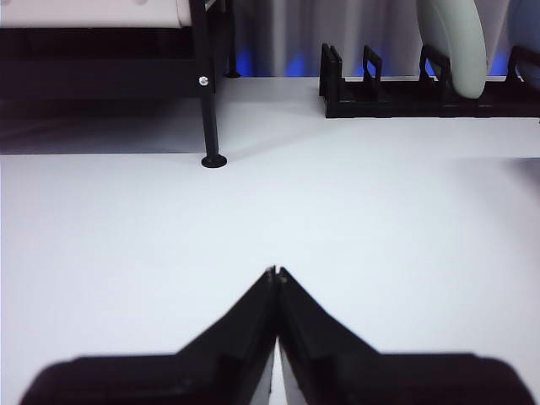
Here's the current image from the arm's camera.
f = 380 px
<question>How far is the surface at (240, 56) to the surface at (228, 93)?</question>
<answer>Just about 119 millimetres.</answer>
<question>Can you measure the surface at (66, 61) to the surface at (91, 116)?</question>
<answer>Around 217 millimetres, point to point.</answer>
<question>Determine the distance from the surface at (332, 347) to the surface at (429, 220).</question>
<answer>Close to 290 millimetres.</answer>
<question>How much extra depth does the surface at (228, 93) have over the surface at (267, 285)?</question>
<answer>523 millimetres.</answer>
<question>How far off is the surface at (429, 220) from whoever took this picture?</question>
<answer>Roughly 342 millimetres.</answer>
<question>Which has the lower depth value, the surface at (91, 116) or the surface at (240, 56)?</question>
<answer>That would be the surface at (91, 116).</answer>
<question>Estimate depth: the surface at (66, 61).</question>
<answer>It's 345 millimetres away.</answer>
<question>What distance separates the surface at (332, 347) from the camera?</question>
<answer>About 80 millimetres from the camera.</answer>
